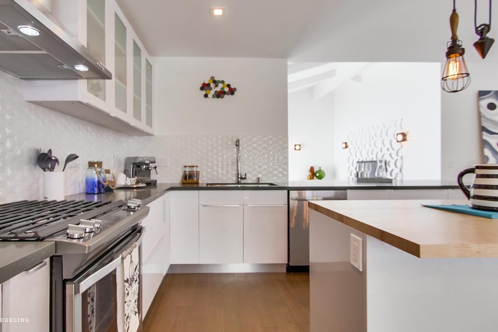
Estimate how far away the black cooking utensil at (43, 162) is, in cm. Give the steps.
Edge pixels: (45, 152), (43, 171)
Real span ≈ 10.6 cm
Apparent span = √((45 - 43)² + (171 - 152)²) = 19 px
Focal length ≈ 270 px
Distance = focal length · real span / apparent span = 270 · 10.6 / 19 = 150.6 cm
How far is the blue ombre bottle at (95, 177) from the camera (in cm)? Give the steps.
Edge pixels: (95, 161), (95, 194)
Real span ≈ 24.1 cm
Apparent span = 194 - 161 = 33 px
Distance = focal length · real span / apparent span = 270 · 24.1 / 33 = 197.2 cm
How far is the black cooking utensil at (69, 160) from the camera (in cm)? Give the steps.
Edge pixels: (62, 170), (78, 155)
Real span ≈ 13.6 cm
Apparent span = √((78 - 62)² + (170 - 155)²) = 22 px
Distance = focal length · real span / apparent span = 270 · 13.6 / 22 = 166.9 cm
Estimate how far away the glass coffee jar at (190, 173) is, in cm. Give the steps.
Edge pixels: (190, 165), (190, 183)
Real span ≈ 21.5 cm
Apparent span = 183 - 165 = 18 px
Distance = focal length · real span / apparent span = 270 · 21.5 / 18 = 322.5 cm
